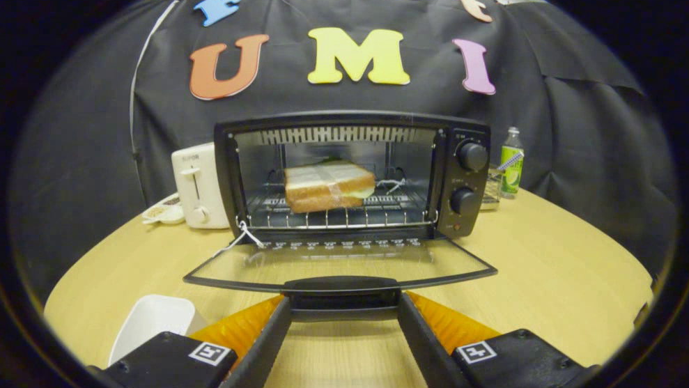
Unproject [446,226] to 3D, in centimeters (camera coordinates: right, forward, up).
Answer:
(13.5, 27.1, -4.6)

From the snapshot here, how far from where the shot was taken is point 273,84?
61.7 centimetres

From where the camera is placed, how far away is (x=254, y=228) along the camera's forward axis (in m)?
0.29

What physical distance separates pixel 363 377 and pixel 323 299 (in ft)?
0.27

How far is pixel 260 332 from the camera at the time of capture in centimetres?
8.6

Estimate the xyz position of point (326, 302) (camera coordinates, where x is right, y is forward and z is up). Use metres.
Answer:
(-0.013, 0.135, -0.084)

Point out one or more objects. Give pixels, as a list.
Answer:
- wooden table [543, 283]
- black toaster oven [350, 175]
- door handle [341, 286]

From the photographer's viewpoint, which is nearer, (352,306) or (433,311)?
(433,311)

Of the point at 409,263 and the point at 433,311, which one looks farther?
the point at 409,263

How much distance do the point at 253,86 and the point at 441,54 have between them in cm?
67.3

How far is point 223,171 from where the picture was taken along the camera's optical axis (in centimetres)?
23.9

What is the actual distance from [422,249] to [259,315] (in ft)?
0.79

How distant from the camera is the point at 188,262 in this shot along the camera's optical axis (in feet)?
0.79

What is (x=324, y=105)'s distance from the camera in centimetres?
65.2

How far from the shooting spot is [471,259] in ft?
0.82

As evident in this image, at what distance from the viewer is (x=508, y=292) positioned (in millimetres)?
180

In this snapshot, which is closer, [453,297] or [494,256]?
[453,297]

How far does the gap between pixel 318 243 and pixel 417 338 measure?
21.9 centimetres
